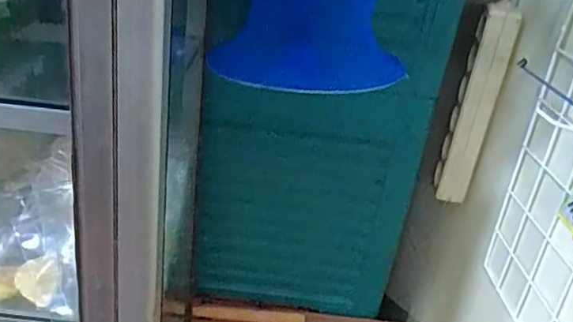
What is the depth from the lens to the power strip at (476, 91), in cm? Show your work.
Edge pixels: (507, 1), (445, 201)
Real span parallel to the image plane ~ 27.0 cm
Span in the image = sqrt((507 - 445)**2 + (201 - 1)**2) = 209 px
Focal length ~ 580 px
Distance from the camera = focal length * real span / span in the image = 580 * 27.0 / 209 = 74.9 cm
